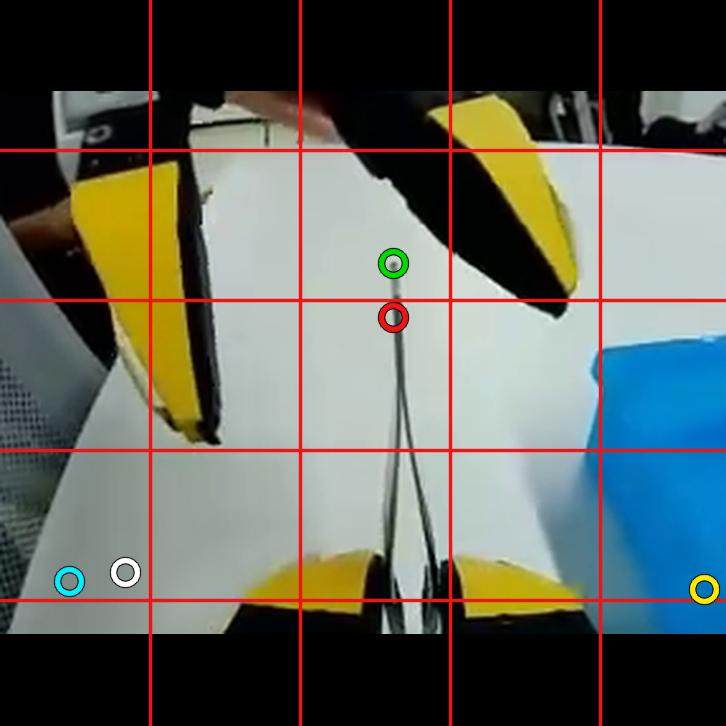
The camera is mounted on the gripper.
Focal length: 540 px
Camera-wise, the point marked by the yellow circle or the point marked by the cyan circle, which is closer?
the point marked by the yellow circle
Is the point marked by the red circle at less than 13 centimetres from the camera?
nope
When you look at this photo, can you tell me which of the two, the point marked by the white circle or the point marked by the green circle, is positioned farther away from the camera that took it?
the point marked by the green circle
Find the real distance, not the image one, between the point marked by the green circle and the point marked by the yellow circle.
~28.3 centimetres
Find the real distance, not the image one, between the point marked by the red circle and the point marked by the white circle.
~19.7 centimetres
